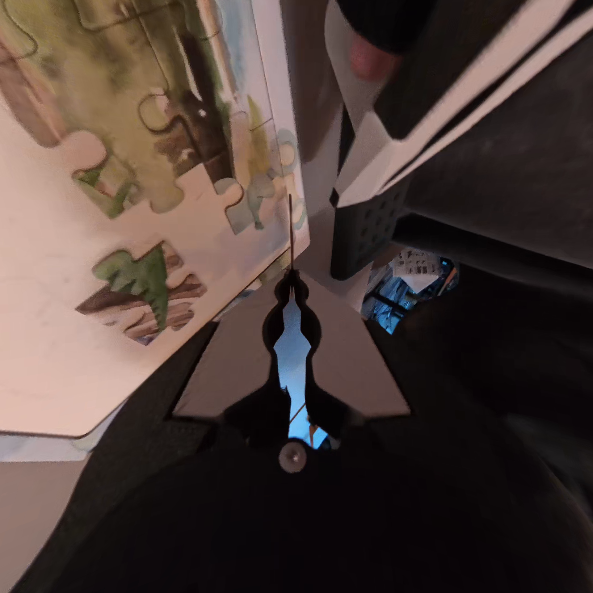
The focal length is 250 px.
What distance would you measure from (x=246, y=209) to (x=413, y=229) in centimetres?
30.7

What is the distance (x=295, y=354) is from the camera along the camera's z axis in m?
0.35

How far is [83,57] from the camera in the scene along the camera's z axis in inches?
2.89

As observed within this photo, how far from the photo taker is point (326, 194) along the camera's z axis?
20.7 cm

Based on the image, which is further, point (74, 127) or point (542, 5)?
point (74, 127)

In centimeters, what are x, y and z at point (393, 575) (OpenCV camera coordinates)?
(1.5, 4.2, 3.8)

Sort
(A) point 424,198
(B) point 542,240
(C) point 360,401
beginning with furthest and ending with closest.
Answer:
1. (A) point 424,198
2. (B) point 542,240
3. (C) point 360,401

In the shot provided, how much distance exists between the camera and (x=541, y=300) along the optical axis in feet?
0.98

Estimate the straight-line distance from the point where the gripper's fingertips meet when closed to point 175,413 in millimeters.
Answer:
104

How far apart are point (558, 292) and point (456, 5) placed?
14.58 inches

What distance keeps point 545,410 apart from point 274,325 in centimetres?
22.5

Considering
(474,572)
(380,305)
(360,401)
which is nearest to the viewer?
(474,572)

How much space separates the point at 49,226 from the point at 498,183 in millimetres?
320

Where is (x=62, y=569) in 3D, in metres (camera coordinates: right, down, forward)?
(-0.037, 0.044, 0.040)

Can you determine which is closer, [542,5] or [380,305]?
[542,5]

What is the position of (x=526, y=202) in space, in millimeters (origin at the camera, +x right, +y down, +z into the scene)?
(207, -85, 224)

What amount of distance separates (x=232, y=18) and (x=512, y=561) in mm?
170

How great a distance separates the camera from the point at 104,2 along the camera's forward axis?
0.234ft

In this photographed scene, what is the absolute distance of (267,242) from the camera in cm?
18.1

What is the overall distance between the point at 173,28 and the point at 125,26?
0.63 inches

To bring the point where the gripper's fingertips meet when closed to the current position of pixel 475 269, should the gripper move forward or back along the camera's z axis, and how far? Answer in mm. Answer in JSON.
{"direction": "forward", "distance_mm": 226}

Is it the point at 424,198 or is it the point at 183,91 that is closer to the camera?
the point at 183,91

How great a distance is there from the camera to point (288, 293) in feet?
0.41

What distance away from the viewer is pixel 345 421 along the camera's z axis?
0.07 meters

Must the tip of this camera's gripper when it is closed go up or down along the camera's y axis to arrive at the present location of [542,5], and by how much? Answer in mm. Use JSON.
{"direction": "up", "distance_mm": 42}

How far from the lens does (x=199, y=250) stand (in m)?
0.14

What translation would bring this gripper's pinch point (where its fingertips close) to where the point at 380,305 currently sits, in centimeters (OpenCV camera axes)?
(110.8, 13.9, 313.6)
